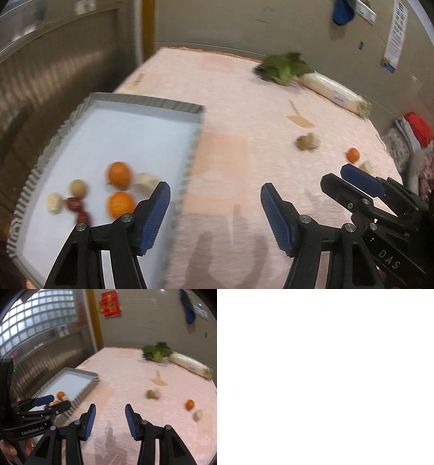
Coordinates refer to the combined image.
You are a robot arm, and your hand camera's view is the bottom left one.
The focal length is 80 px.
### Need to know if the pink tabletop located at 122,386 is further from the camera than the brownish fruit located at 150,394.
yes

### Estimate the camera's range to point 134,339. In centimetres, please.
It's roughly 64.1 cm from the lens.

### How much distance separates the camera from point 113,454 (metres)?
Looks like 0.131 m.

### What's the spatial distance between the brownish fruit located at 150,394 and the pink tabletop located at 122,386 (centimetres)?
It comes to 10.2 cm.

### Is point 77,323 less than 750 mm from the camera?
yes

